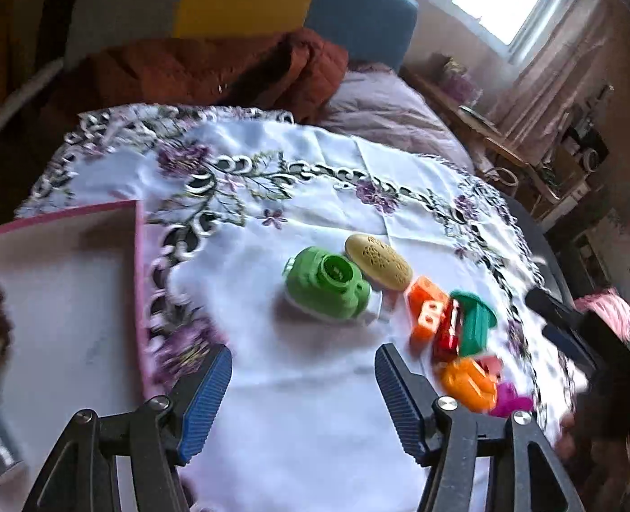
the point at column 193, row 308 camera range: 18.5 cm
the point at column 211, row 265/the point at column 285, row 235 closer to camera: the point at column 211, row 265
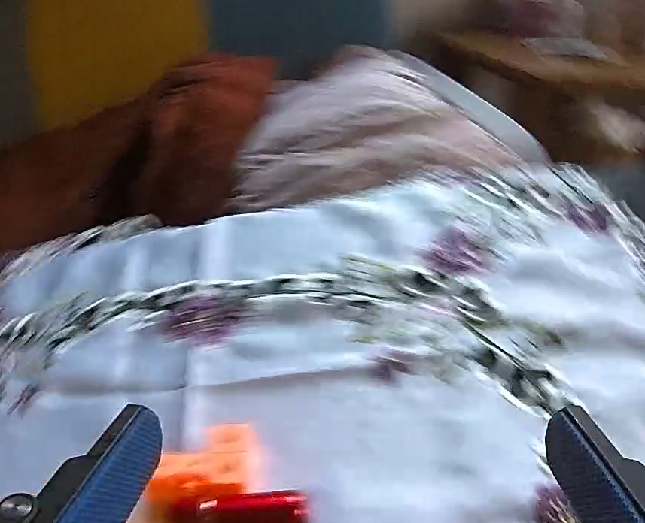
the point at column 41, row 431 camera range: 25.9 cm
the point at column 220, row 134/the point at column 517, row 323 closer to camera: the point at column 517, row 323
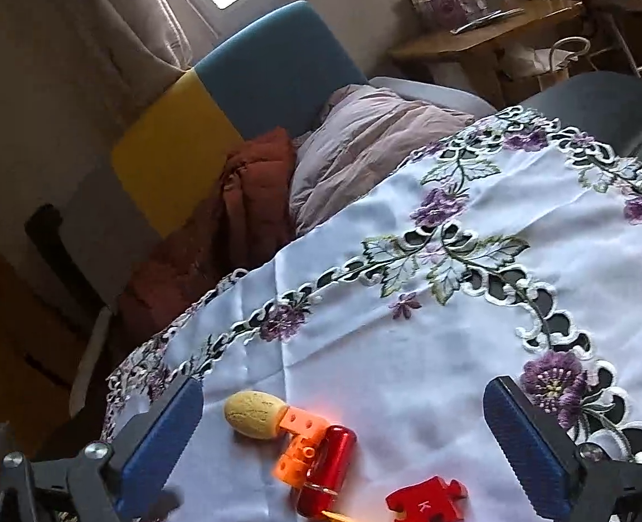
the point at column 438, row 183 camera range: 38.1 cm
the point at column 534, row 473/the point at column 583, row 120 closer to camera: the point at column 534, row 473
